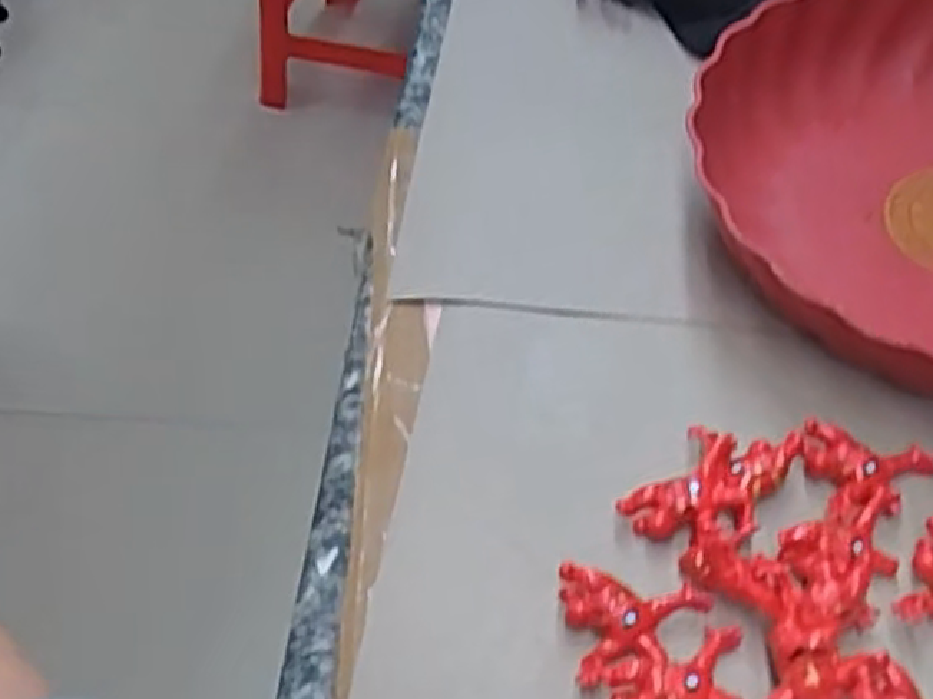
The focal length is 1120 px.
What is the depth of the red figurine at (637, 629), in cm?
35.7
